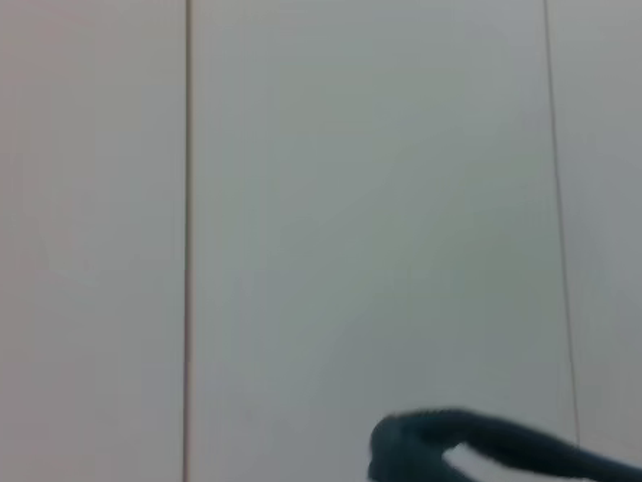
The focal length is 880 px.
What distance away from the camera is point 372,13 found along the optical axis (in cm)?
63.2

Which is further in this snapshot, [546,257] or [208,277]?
[546,257]

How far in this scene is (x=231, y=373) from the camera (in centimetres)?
51.3

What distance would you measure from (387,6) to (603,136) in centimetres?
27.4

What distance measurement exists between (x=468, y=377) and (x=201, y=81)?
284 millimetres

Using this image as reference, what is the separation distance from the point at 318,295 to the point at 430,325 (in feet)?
0.34

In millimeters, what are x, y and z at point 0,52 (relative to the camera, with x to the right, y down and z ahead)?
(-163, -96, 462)

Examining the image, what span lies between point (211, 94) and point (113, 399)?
0.19 m

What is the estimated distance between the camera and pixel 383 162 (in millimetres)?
615

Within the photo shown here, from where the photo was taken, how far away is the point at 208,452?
0.50 metres

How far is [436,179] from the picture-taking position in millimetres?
648

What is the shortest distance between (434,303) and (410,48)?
19.0cm

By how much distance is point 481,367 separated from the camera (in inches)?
25.42

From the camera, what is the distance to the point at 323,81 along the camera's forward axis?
23.35 inches

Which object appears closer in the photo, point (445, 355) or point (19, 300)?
point (19, 300)

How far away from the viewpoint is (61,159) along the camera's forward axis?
47.2cm

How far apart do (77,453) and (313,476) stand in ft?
0.49

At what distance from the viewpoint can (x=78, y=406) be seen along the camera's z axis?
457mm

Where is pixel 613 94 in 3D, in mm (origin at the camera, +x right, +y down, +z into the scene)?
(275, -138, 820)

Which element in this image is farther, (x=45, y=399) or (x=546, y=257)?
(x=546, y=257)

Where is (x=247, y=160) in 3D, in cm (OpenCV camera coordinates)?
(-4.5, -4.9, 54.4)

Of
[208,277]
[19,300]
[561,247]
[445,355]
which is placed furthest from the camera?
[561,247]

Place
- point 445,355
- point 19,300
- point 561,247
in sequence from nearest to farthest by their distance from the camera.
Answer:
point 19,300 → point 445,355 → point 561,247
